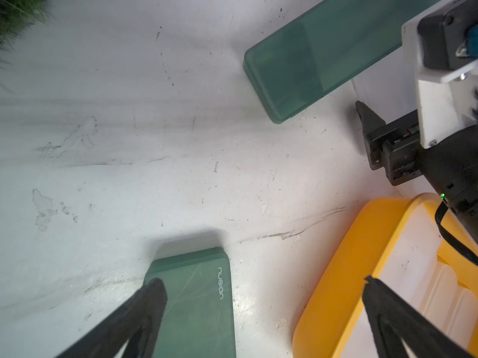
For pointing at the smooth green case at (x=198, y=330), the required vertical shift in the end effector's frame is down.
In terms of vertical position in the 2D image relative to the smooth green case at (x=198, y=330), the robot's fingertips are further up.
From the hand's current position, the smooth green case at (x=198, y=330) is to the left.
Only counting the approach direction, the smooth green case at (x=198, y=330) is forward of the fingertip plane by 35 mm.
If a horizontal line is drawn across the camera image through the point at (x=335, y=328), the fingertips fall above it.
